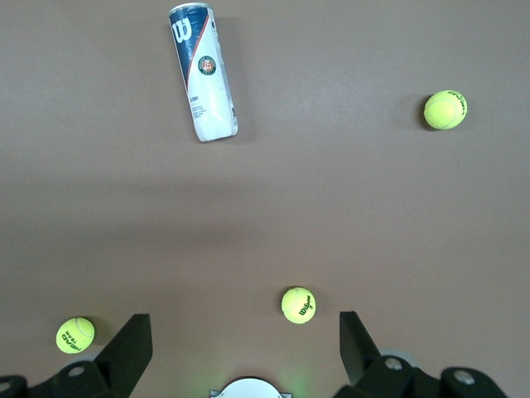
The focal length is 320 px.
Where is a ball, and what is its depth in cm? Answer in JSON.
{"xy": [445, 108], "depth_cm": 54.3}
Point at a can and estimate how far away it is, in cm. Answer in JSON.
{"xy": [192, 21], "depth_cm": 49.5}
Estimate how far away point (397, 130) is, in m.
0.604
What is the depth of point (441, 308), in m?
0.680
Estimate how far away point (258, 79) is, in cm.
58.8
